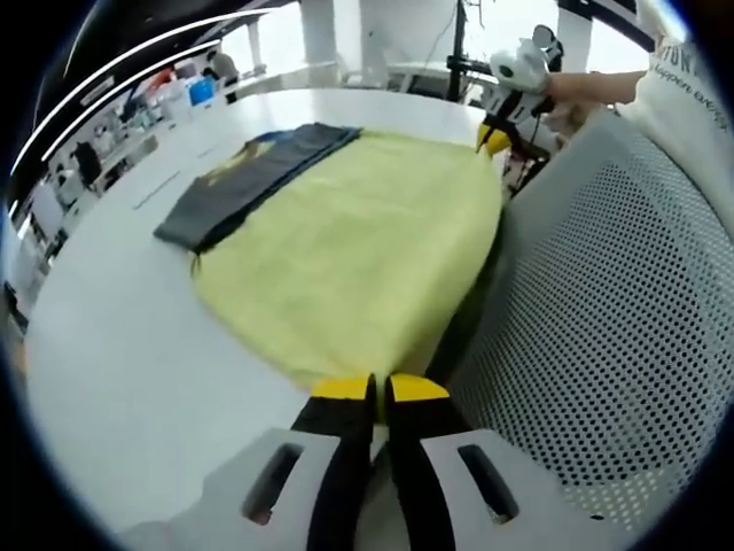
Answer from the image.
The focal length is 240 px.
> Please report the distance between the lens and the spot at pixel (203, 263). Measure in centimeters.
19.1 cm
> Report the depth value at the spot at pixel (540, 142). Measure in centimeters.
116.6 cm
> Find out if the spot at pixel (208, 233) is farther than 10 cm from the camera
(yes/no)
yes
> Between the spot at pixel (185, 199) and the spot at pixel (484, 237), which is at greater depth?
the spot at pixel (185, 199)
